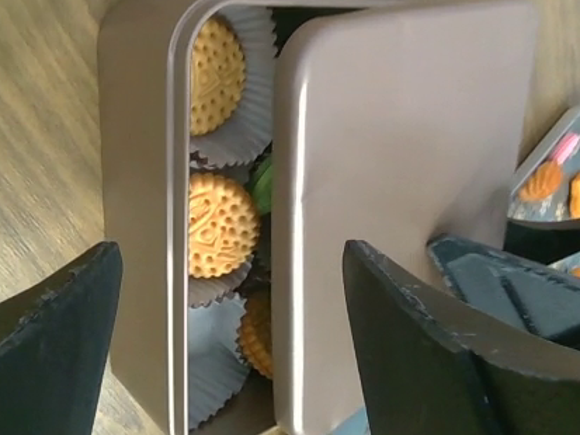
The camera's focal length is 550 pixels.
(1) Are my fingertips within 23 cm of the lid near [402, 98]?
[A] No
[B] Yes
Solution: [B] Yes
